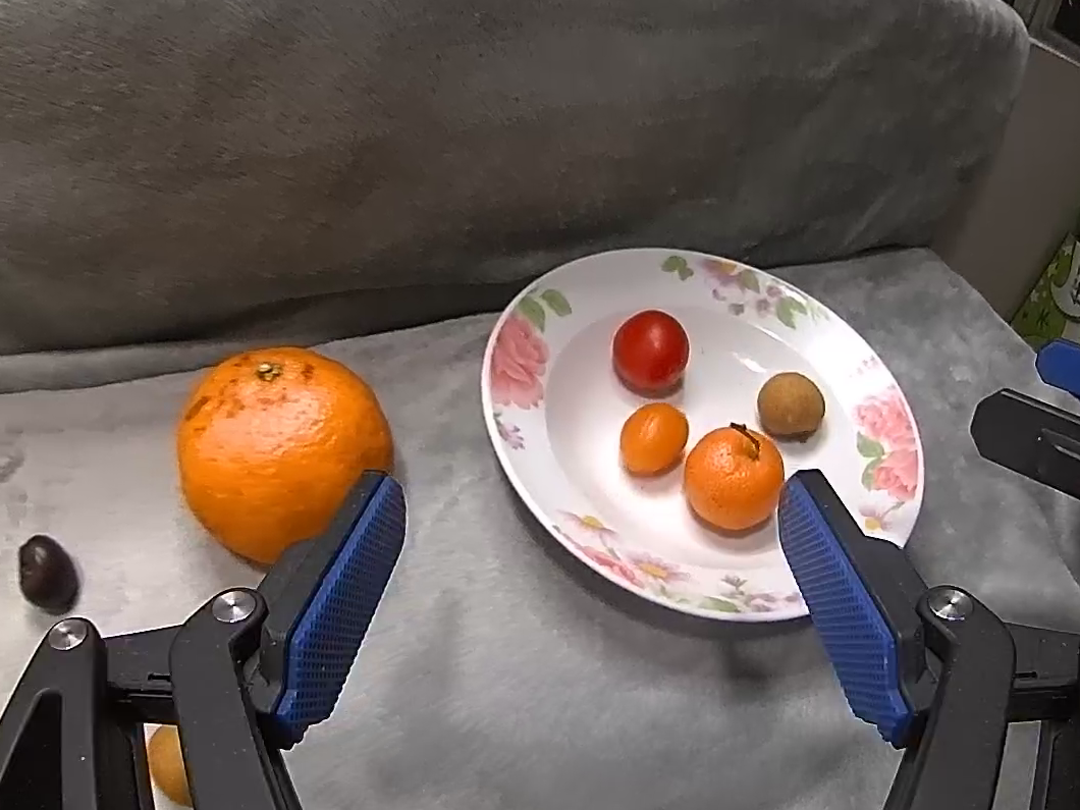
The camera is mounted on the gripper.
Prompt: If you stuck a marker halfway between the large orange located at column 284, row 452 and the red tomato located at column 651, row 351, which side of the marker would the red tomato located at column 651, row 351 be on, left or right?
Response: right

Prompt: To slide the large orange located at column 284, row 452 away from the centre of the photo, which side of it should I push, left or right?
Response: right

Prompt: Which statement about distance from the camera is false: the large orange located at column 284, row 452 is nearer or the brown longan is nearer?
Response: the brown longan is nearer

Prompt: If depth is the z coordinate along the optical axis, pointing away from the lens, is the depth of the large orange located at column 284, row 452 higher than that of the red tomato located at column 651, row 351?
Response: no

